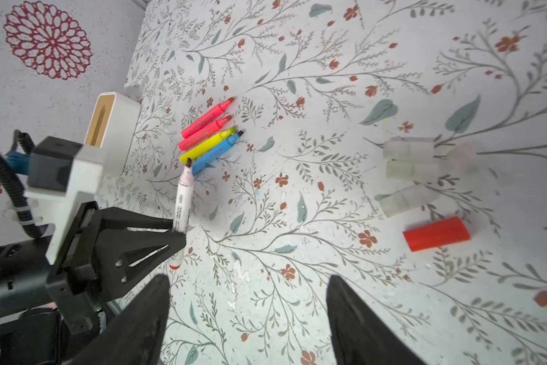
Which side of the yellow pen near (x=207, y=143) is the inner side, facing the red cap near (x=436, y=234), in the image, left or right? right
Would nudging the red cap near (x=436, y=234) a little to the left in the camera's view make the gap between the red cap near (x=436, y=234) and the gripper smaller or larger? smaller
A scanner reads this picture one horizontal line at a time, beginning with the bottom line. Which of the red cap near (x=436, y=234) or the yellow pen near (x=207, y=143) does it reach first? the red cap
